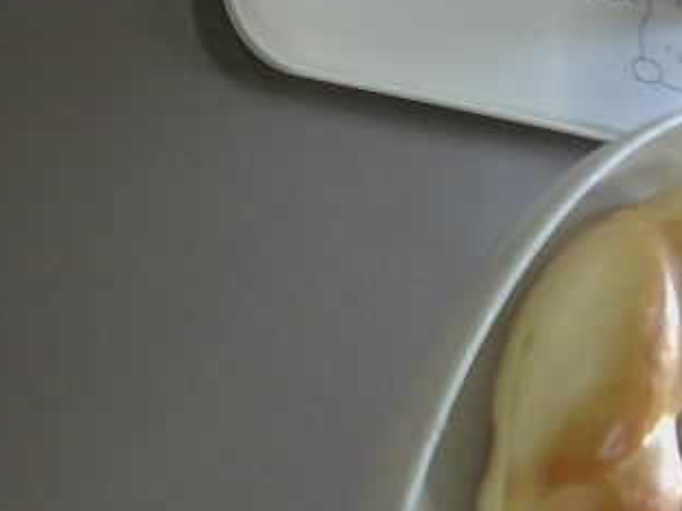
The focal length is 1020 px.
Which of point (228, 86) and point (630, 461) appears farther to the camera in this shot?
point (228, 86)

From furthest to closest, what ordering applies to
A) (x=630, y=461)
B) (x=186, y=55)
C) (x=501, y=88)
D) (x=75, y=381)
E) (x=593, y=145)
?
(x=593, y=145) → (x=501, y=88) → (x=186, y=55) → (x=75, y=381) → (x=630, y=461)

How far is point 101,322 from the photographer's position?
1.146ft

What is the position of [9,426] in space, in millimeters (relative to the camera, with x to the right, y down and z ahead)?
(-109, 57, 332)

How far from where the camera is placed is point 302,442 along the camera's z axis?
1.278 ft

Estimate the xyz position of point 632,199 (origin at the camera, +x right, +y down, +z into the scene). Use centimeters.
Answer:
(5.8, -1.1, 20.9)

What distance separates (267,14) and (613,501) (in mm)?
259

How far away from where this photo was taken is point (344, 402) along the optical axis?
1.311 feet

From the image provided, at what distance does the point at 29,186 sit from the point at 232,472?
5.00 inches

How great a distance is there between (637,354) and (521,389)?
21mm

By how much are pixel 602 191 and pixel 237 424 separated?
20.9 centimetres

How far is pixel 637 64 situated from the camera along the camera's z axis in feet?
1.605

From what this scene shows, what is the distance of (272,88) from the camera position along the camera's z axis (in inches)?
15.28

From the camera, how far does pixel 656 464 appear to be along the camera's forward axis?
7.14 inches

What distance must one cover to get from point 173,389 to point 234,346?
29 millimetres

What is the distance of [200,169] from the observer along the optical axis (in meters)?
0.371

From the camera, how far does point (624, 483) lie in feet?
0.584

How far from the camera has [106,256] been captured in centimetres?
35.1

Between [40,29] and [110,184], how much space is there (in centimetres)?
5.9

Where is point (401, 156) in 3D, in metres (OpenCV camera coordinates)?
(0.024, -0.041, 0.419)

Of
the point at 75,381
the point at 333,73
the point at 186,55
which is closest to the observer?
the point at 75,381

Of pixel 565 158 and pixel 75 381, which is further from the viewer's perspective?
pixel 565 158

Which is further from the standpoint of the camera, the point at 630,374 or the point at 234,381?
the point at 234,381
